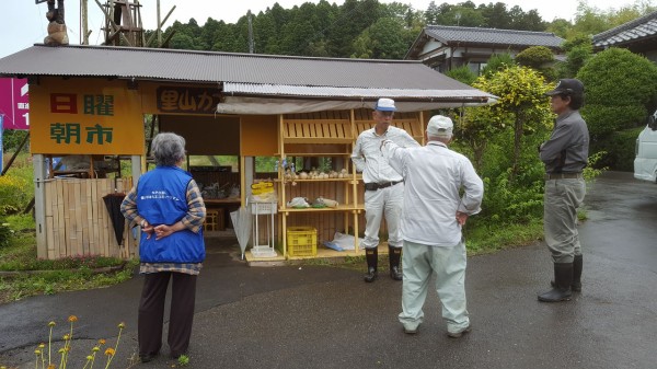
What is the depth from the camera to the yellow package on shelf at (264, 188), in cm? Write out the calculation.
Edges: (251, 189), (273, 186)
Physical size parallel to the image plane ≈ 35.4 cm
Size in the image = √((273 - 251)² + (189 - 186)²) = 22 px
Focal length ≈ 490 px
Depth = focal length · physical size / size in the image = 490 · 35.4 / 22 = 788.5 cm
